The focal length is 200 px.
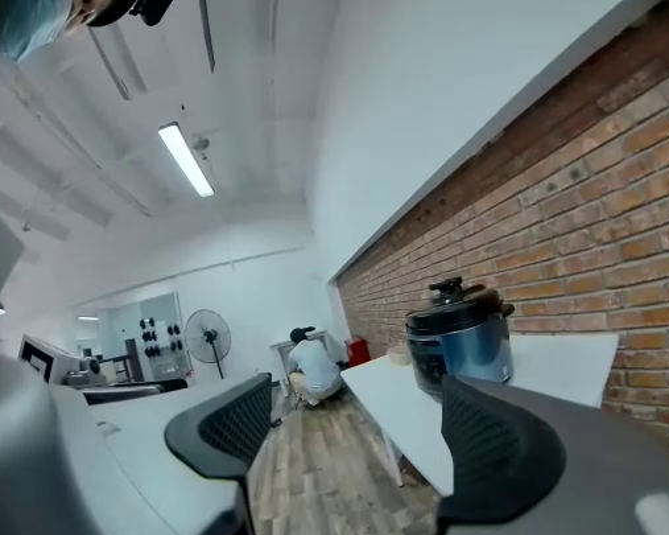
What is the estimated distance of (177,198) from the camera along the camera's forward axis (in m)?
2.962

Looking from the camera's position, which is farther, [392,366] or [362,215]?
[362,215]

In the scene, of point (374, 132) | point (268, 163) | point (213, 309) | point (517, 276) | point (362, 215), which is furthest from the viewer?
point (213, 309)

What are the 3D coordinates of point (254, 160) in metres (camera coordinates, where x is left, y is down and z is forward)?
(1.141, -1.501, 2.560)

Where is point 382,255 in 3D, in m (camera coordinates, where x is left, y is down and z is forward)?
(-0.372, -0.096, 1.532)

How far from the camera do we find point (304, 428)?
1.547 m

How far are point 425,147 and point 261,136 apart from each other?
2259mm

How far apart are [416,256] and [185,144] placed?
2469mm

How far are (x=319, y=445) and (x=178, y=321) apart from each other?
2978 millimetres

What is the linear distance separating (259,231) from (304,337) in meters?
2.105

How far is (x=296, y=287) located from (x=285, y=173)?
6.041 feet

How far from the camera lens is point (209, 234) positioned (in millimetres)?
3215

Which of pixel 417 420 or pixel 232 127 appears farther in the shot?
pixel 232 127

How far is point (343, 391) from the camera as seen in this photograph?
2071 mm

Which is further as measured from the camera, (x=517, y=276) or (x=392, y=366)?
(x=392, y=366)

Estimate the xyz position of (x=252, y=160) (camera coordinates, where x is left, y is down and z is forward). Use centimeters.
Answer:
(115.4, -149.4, 254.5)

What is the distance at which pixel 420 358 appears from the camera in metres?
0.396

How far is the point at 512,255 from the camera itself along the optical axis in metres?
0.547

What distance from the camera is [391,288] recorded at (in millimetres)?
1483

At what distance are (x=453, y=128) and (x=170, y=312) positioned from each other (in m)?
4.088

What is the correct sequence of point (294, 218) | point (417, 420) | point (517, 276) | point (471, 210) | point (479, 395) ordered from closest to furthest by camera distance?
point (479, 395) → point (417, 420) → point (517, 276) → point (471, 210) → point (294, 218)

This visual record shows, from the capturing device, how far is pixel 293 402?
7.334 ft

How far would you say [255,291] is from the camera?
123.83 inches
